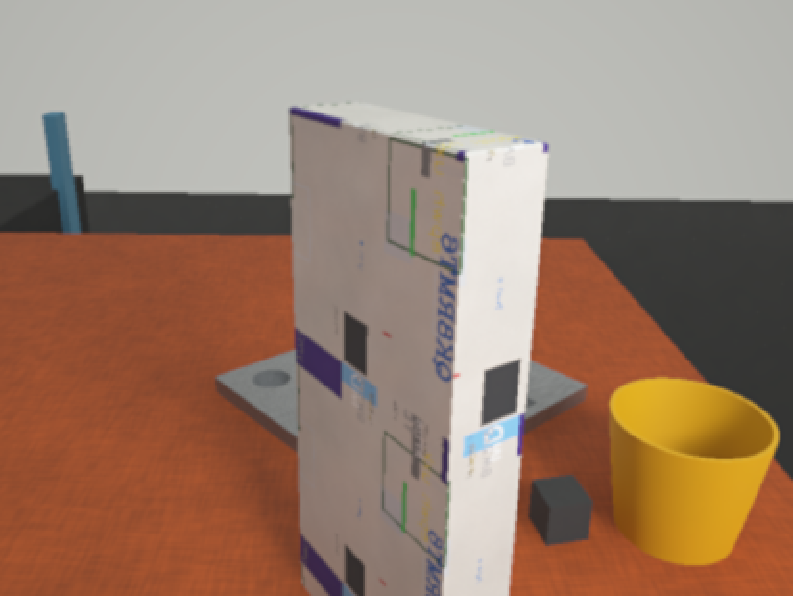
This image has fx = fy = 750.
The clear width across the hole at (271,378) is 1.1 inches.
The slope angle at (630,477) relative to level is 82°.
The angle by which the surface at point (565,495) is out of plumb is 89°.
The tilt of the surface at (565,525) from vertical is 0°.
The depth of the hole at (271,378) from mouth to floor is 0.4 inches.
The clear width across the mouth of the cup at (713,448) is 3.2 inches.
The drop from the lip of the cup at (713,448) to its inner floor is 2.7 inches.
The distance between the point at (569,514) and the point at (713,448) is 4.0 inches.
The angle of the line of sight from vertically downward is 68°.
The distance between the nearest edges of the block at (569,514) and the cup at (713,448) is 0.7 inches.
